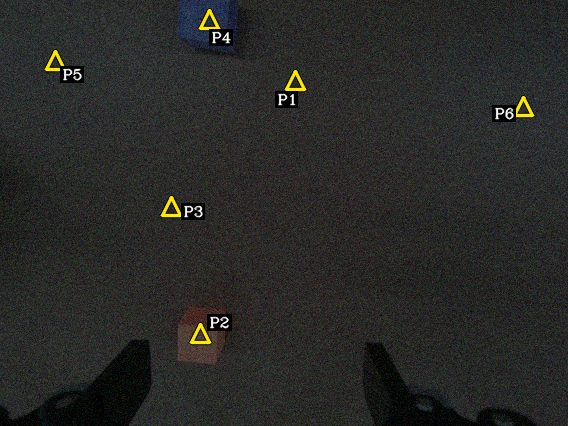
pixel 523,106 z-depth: 497 millimeters.
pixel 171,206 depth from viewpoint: 556 millimeters.
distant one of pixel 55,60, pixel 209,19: Pixel 55,60.
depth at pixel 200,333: 545 millimeters.
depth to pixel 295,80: 503 millimeters.
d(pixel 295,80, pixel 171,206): 261 millimeters.
